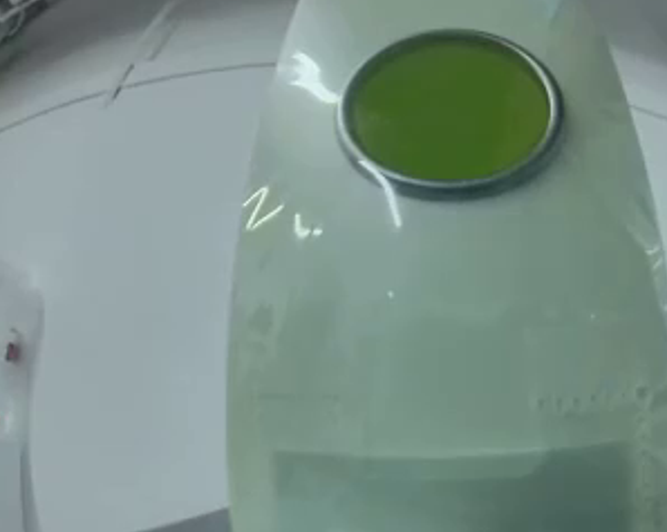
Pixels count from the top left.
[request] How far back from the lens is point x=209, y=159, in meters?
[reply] 1.091 m
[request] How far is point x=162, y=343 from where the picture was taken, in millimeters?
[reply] 891 mm
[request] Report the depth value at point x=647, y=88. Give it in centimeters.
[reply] 90.8 cm
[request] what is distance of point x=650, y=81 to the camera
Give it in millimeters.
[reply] 922 mm
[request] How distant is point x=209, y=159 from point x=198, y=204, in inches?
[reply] 6.3 in
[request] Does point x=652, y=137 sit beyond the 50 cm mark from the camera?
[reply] yep
